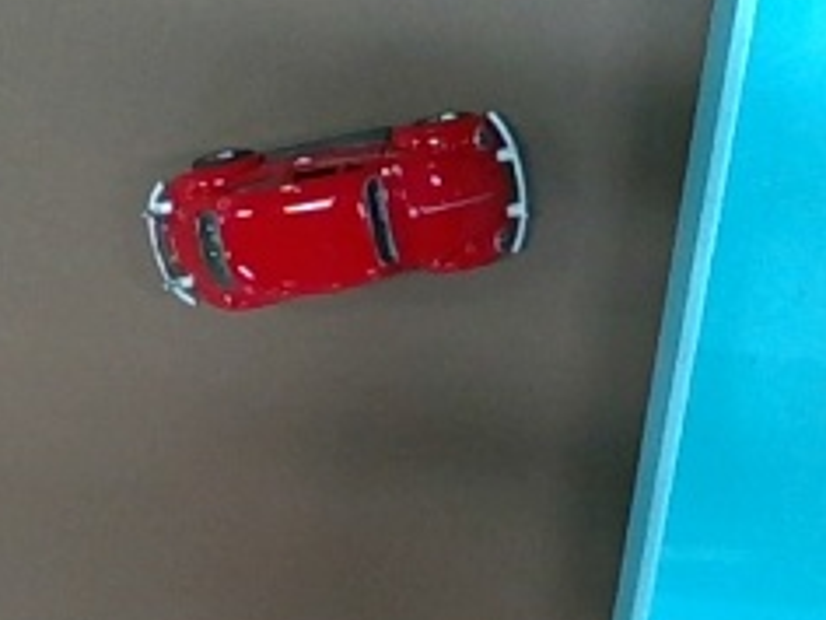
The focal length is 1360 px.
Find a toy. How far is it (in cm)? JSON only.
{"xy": [337, 218], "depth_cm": 40.0}
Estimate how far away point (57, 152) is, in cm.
42.8
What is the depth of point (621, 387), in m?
0.454
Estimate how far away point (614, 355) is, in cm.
45.0
